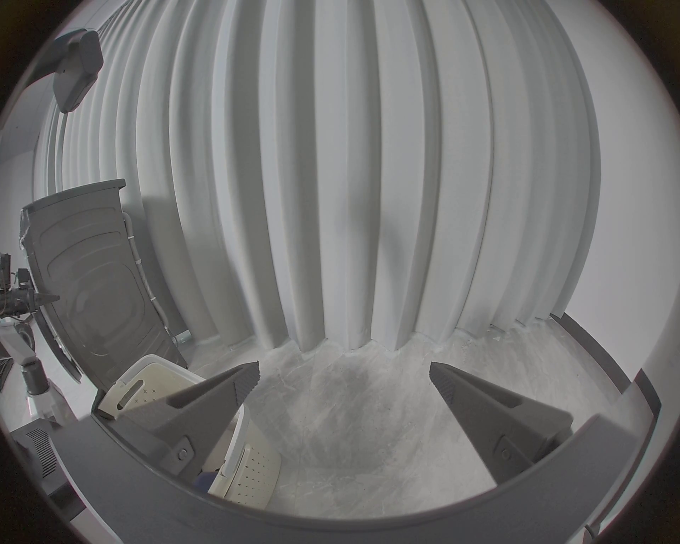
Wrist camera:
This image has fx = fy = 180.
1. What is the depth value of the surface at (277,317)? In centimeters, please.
76.6 centimetres
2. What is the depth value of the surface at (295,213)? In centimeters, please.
54.8 centimetres
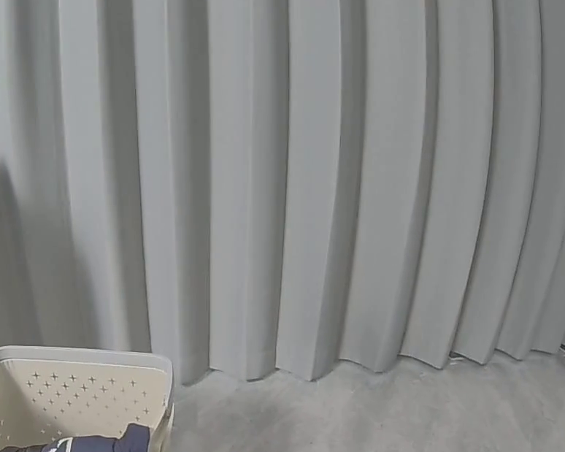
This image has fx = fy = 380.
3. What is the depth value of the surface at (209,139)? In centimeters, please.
100.7 centimetres
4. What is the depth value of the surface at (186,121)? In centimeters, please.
93.3 centimetres
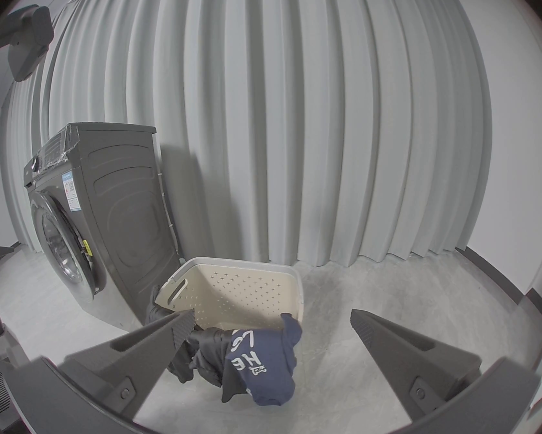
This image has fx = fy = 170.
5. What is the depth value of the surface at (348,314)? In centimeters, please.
66.4 centimetres
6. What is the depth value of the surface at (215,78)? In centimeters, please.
66.2 centimetres
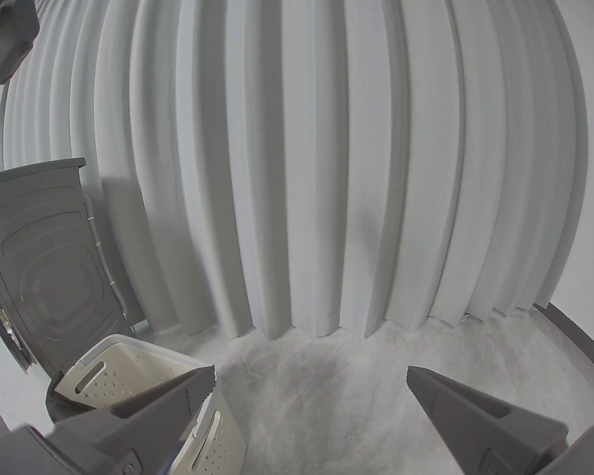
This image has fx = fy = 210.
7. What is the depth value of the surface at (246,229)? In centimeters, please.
70.3 centimetres
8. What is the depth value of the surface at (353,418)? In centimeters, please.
47.2 centimetres
